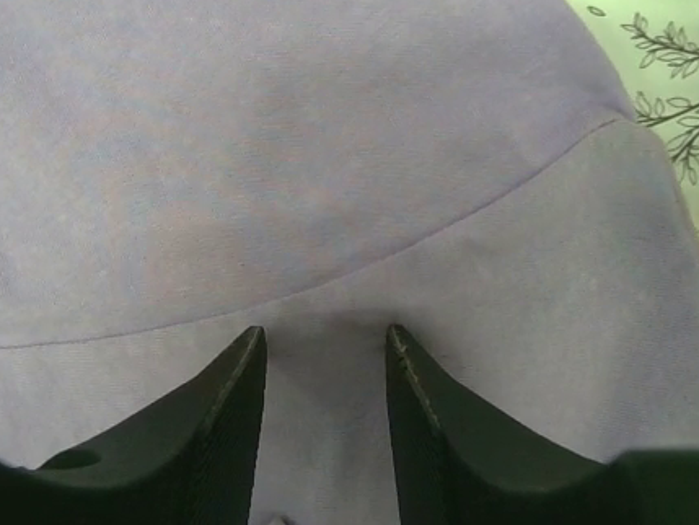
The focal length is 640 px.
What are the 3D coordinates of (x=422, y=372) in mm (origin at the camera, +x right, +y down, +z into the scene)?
(13, 19, 113)

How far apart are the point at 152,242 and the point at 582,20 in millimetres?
111

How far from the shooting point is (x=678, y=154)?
14.0 centimetres

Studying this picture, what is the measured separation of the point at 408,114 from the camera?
0.476 feet

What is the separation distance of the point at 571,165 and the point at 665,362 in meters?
0.050

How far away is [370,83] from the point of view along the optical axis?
5.71 inches

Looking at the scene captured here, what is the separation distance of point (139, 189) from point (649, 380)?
0.128 meters

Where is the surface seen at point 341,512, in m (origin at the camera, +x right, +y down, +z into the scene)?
(-0.002, 0.064, 0.163)

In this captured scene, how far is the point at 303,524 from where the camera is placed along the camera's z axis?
6.49 inches

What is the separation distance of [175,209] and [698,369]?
127 mm

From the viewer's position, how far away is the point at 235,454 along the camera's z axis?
0.102 m

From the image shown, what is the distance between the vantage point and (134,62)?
15.1 centimetres

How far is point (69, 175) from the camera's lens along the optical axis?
15.7cm

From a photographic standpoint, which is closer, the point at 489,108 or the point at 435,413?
the point at 435,413

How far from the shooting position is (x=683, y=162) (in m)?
0.140

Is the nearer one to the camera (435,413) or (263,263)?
(435,413)

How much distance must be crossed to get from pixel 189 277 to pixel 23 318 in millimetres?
49

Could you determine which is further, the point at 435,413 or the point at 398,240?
the point at 398,240

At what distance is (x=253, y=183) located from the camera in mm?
152

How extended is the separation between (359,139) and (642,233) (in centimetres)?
6.6

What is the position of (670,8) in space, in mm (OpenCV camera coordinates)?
(68, -53, 136)
